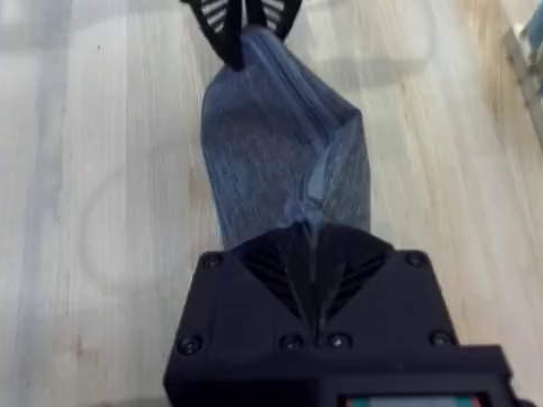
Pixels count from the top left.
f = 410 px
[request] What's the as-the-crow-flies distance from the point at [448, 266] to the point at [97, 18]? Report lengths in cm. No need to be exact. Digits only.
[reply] 36
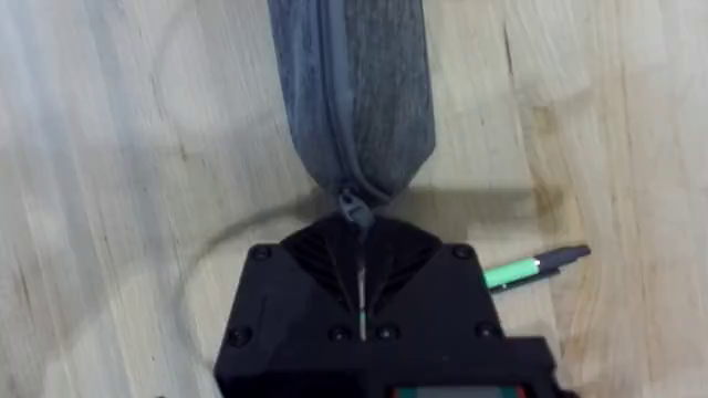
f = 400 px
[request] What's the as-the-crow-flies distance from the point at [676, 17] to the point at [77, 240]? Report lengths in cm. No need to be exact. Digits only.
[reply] 40
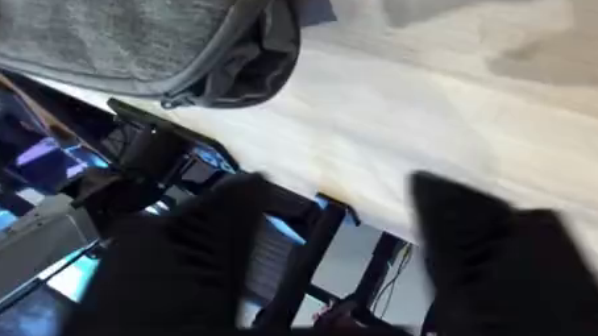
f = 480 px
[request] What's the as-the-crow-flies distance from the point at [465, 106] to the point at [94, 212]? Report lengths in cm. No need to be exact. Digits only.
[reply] 46
